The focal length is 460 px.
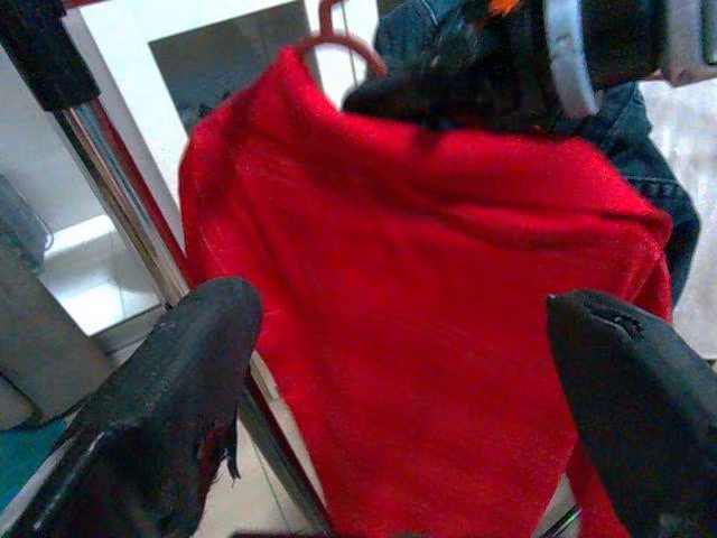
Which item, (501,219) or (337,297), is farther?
(337,297)

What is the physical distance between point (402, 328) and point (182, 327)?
0.857 ft

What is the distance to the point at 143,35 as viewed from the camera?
588 millimetres

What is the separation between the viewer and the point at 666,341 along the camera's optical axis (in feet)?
0.233

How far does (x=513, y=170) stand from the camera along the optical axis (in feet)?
0.707

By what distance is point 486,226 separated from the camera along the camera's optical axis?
0.244 metres

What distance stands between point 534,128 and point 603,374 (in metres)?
0.159

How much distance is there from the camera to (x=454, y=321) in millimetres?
300

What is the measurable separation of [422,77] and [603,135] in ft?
0.443

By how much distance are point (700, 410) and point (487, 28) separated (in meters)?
0.172

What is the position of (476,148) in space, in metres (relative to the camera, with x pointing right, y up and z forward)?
(0.054, 0.057, 0.215)

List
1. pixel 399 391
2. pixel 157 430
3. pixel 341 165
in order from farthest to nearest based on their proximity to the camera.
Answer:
1. pixel 399 391
2. pixel 341 165
3. pixel 157 430

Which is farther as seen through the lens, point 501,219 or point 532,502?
point 532,502

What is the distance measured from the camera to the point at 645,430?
0.068 metres

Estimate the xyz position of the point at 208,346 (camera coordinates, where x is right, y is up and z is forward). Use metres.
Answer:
(-0.025, -0.012, 0.074)

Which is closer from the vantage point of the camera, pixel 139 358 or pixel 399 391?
pixel 139 358

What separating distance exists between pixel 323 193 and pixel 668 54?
192mm

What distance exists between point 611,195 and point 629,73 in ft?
0.176

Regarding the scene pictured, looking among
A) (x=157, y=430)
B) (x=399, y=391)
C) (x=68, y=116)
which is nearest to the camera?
(x=157, y=430)

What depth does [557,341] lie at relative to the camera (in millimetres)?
96

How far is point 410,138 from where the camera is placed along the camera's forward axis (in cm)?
22.9

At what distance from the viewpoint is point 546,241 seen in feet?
0.761

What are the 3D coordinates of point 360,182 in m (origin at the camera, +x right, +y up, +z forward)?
(-0.001, 0.052, 0.271)
